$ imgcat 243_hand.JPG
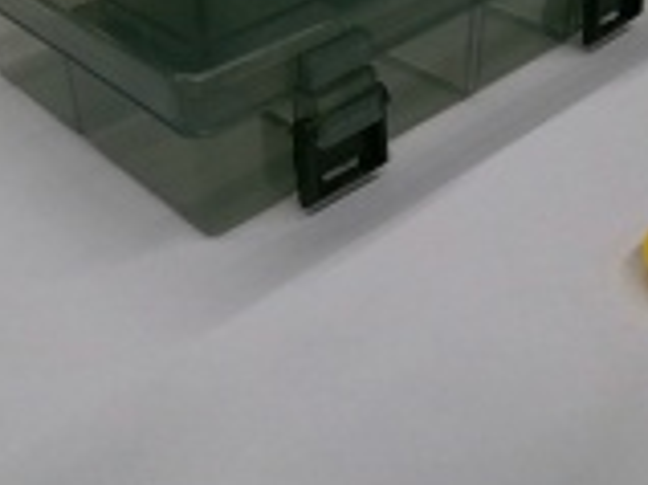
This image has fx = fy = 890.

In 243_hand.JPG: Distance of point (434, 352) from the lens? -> Approximately 190 millimeters
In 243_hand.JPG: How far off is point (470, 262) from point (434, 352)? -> Approximately 30 millimeters
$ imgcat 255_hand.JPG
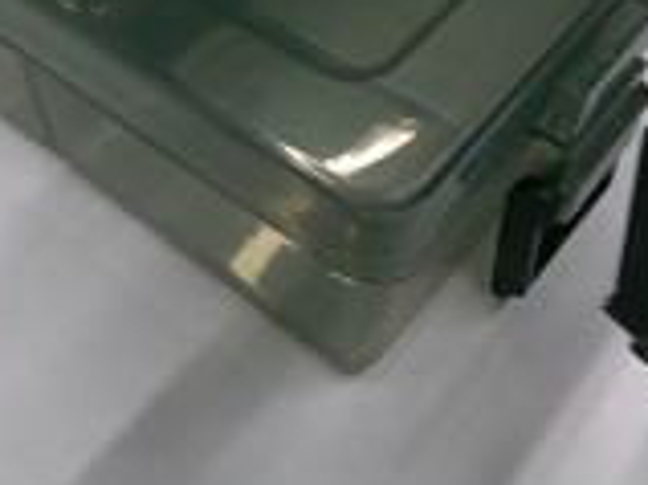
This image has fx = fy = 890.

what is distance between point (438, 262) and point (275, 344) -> Approximately 28 millimeters
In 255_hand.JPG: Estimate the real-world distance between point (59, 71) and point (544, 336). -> Approximately 79 millimeters
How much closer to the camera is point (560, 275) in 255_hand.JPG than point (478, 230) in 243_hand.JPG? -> 80 millimeters
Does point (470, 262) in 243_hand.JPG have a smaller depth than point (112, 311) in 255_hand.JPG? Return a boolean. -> False
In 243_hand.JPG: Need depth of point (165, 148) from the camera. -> Approximately 213 millimeters
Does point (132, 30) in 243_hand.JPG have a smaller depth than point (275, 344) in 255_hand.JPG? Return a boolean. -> False
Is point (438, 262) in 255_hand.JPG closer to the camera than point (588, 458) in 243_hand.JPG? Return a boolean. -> True
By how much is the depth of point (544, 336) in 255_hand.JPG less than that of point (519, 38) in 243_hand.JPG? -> 135 millimeters
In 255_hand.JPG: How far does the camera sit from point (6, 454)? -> Approximately 121 millimeters
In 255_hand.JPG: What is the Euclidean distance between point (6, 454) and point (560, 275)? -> Approximately 86 millimeters
